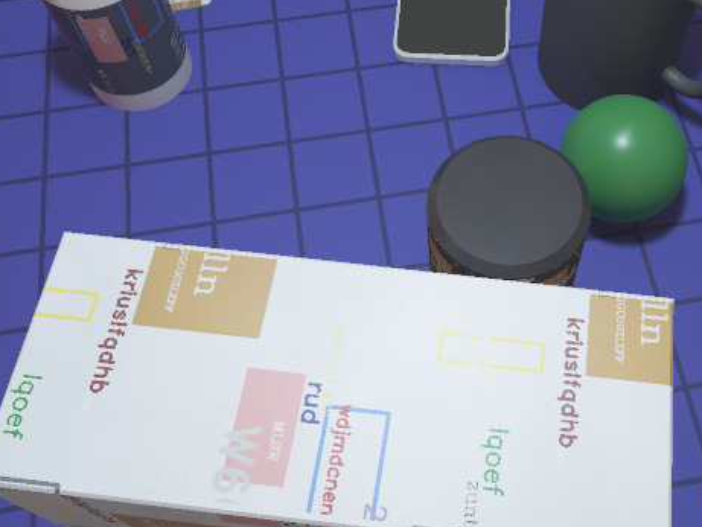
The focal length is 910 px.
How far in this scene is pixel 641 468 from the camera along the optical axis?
20.1 centimetres

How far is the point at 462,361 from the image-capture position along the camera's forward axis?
21.7 centimetres

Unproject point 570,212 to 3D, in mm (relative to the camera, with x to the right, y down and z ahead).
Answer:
(86, -20, 351)

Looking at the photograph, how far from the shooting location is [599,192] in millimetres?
441

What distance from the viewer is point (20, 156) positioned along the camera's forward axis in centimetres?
53.8

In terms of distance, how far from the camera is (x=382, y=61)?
0.545m

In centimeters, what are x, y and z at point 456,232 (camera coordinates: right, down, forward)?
(4.1, -1.2, 35.3)

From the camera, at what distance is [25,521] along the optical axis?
0.447 metres

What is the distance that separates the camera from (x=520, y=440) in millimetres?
207

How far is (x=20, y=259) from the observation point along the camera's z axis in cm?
50.8

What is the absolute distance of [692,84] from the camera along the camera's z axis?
477mm
